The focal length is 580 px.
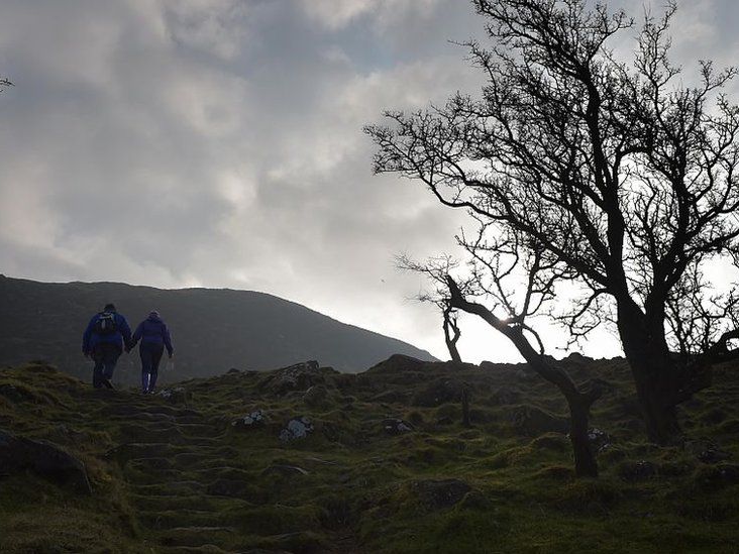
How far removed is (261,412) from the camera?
2251cm

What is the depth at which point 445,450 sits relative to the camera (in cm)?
1971

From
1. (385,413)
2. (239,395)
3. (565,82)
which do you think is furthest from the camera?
(239,395)

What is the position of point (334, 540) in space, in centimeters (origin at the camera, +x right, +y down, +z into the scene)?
(-75, 583, 1298)

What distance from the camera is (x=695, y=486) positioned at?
1295 cm

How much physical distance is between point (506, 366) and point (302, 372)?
1403 cm

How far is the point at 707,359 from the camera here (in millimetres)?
17156

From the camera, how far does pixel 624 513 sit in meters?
12.5

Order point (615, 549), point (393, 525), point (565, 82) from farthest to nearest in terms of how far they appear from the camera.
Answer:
point (565, 82) > point (393, 525) > point (615, 549)

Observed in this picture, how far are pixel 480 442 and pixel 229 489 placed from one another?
901cm

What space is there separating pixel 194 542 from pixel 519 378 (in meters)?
24.1

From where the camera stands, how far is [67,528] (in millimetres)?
10433

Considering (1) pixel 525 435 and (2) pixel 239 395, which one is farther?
(2) pixel 239 395

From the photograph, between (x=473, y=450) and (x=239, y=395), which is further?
(x=239, y=395)

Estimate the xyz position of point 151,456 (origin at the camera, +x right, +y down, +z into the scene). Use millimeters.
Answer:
(-6422, 5338, 17807)

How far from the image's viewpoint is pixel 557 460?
56.4 feet

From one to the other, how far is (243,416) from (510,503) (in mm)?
12042

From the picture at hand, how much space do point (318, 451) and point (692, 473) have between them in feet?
38.2

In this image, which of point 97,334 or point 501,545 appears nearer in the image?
point 501,545

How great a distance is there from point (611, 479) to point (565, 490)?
1593 mm

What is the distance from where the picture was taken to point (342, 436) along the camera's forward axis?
2156 centimetres

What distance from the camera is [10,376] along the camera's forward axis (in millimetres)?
24687

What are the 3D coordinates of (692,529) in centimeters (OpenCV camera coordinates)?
(640, 501, 1113)
